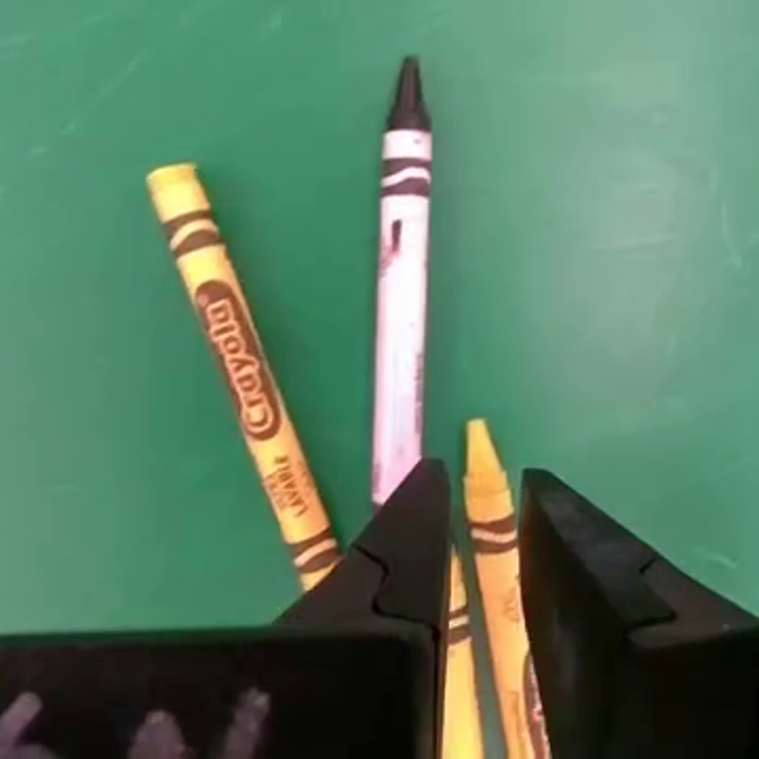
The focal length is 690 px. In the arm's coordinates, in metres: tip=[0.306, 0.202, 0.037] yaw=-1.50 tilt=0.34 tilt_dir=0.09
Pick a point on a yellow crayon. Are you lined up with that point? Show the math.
Yellow crayon: at (483, 517)
Going straight down, the gripper lands at: (478, 476)
Offset right in the picture ~ 0.001 m
Offset up in the picture ~ -0.007 m
Picture right, in the arm's axes = (cos(yaw), sin(yaw)) = (cos(-1.50), sin(-1.50)) = (0.071, -0.997)
Picture up, in the arm's axes = (-sin(yaw), cos(yaw)) = (0.997, 0.071)
Move = offset right * picture right + offset up * picture up = 0.001 * (0.071, -0.997) + (-0.007) * (0.997, 0.071) = (-0.007, -0.001) m
New position = tip + move = (0.306, 0.202) + (-0.007, -0.001) = (0.299, 0.201) m
Length of the move = sqrt((-0.007)**2 + (-0.001)**2) = 0.007 m
Lined up (within 0.02 m)? 0.007 < 0.02, so yes
